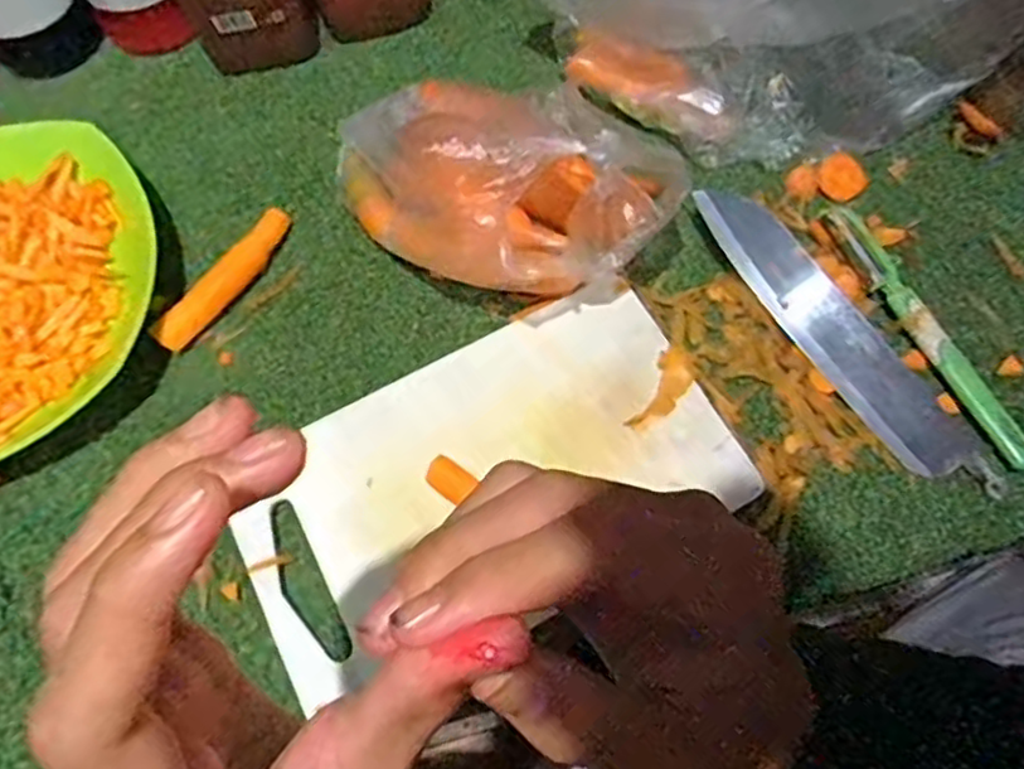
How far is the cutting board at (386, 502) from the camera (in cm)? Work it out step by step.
Opposite edges: (256, 598), (696, 386)
Physical size ≈ 24.8 cm
Apparent size = sqrt((696 - 256)^2 + (598 - 386)^2) = 488 px
Focal length ≈ 790 px
Depth = focal length * physical size / apparent size = 790 * 24.8 / 488 = 40.1 cm
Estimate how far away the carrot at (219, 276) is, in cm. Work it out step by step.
Opposite edges: (289, 216), (161, 346)
Physical size ≈ 10.6 cm
Apparent size = sqrt((289 - 161)^2 + (346 - 216)^2) = 182 px
Depth = focal length * physical size / apparent size = 790 * 10.6 / 182 = 46.0 cm
